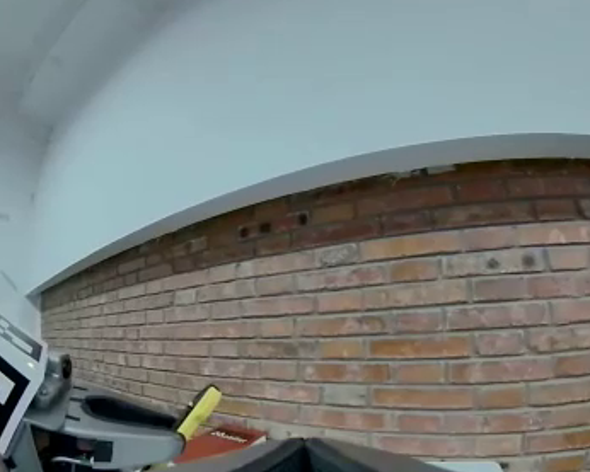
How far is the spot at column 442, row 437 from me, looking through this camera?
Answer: 38.7 cm
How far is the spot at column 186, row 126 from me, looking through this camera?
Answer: 79.3 cm
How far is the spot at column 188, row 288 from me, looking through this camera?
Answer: 80.6 cm
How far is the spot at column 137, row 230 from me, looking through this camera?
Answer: 80.5 cm
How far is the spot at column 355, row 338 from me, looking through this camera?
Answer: 53.9 cm
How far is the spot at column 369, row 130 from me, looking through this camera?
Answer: 51.5 cm
